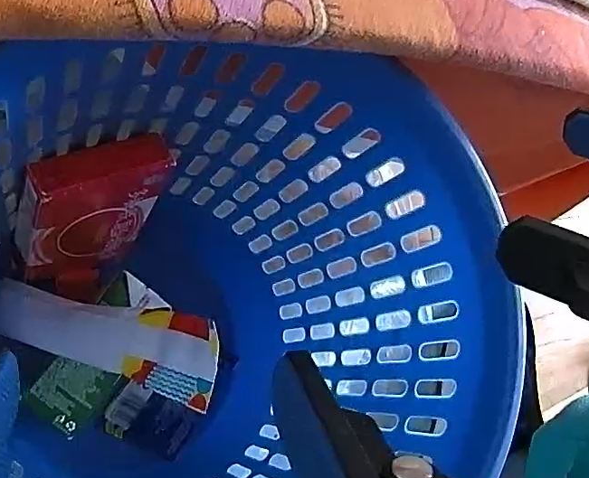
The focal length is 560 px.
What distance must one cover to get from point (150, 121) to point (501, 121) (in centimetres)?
19.8

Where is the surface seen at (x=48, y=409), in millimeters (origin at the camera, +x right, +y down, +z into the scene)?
(-142, 105, 299)

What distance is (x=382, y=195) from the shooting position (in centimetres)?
27.0

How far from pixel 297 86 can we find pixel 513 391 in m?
0.162

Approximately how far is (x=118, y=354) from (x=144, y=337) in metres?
0.019

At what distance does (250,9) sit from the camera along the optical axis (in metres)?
0.130

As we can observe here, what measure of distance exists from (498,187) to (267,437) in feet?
0.860

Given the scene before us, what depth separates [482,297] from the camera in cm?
23.8

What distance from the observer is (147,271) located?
385mm

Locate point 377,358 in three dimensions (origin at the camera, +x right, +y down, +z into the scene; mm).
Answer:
(46, 63, 292)

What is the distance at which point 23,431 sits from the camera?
29.8 cm

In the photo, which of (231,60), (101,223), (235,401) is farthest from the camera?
(235,401)

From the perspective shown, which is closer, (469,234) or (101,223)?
(469,234)

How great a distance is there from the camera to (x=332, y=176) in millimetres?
286

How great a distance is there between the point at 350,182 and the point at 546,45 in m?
0.120

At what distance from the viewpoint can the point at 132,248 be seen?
37.9cm

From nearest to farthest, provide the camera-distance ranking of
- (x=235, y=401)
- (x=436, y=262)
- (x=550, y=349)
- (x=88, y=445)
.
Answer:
(x=436, y=262) → (x=88, y=445) → (x=235, y=401) → (x=550, y=349)

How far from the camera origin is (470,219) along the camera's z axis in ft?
0.779

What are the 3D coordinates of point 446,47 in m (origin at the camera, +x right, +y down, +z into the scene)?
(0.051, -0.059, 0.168)

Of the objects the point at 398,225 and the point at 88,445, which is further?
the point at 88,445

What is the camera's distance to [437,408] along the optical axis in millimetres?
243

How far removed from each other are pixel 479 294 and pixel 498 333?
0.020 meters

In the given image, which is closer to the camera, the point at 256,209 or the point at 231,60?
the point at 231,60
